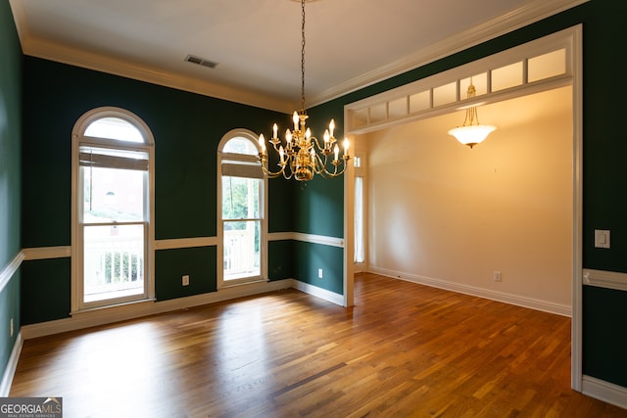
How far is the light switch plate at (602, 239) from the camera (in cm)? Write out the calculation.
Opposite edges: (602, 229), (602, 248)
Physical size ≈ 14.0 cm
Size in the image = 248 − 229 = 19 px
Focal length ≈ 310 px
Depth = focal length × physical size / size in the image = 310 × 14.0 / 19 = 228.4 cm
